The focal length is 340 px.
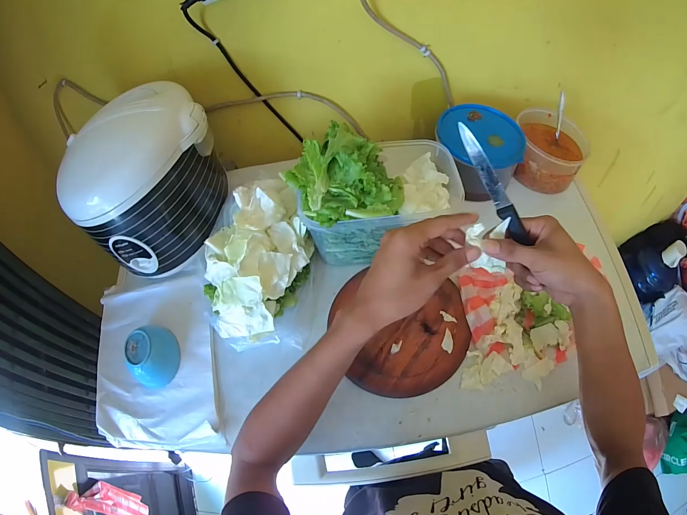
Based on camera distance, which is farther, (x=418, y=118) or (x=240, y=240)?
(x=418, y=118)

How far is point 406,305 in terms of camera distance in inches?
12.05

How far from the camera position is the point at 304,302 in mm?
481

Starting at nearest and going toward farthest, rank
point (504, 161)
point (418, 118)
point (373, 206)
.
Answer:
point (373, 206)
point (504, 161)
point (418, 118)

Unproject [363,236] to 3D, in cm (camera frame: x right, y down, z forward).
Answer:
(2.6, -2.6, 43.1)

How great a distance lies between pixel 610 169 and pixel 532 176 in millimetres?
514

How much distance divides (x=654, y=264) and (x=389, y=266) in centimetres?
139.8

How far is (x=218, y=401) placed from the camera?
1.428 feet

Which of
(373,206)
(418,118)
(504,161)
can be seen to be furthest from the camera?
(418,118)

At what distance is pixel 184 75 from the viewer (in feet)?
1.66

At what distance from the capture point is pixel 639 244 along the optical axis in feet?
3.41

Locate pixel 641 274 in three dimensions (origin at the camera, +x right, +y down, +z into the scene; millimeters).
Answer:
(1236, 88, 1028)

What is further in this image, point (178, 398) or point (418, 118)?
point (418, 118)

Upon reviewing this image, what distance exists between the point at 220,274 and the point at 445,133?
16.03 inches

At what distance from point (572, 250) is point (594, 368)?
132 mm

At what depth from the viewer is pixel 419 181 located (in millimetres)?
470

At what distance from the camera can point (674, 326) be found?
896mm

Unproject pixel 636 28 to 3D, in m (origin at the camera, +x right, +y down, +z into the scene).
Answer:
(0.697, -0.584, 0.462)

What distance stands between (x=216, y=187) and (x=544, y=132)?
604 mm

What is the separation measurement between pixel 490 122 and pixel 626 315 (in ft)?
1.33

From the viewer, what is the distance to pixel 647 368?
358 mm

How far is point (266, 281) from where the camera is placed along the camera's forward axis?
428 mm

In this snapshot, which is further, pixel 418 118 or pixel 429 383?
pixel 418 118
